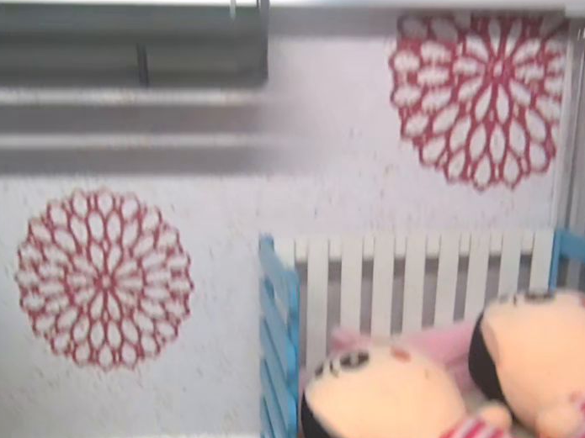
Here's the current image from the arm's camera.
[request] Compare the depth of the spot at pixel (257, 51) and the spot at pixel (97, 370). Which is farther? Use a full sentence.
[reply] Given the spot at pixel (257, 51) and the spot at pixel (97, 370), the farther one from the lens is the spot at pixel (97, 370).
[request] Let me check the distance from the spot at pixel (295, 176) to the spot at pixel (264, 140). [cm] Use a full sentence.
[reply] The spot at pixel (295, 176) and the spot at pixel (264, 140) are 4 cm apart.
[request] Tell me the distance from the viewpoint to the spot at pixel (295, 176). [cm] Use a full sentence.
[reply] Relative to the camera, the spot at pixel (295, 176) sits at a depth of 56 cm.
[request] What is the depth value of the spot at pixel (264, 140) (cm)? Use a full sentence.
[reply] The camera is separated from the spot at pixel (264, 140) by 55 cm.
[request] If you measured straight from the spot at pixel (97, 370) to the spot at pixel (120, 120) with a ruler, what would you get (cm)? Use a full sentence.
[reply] The spot at pixel (120, 120) lies at a distance from the spot at pixel (97, 370) of about 23 cm.
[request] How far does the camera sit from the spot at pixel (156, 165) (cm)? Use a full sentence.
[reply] Judging by eye, the spot at pixel (156, 165) is 54 cm from the camera.
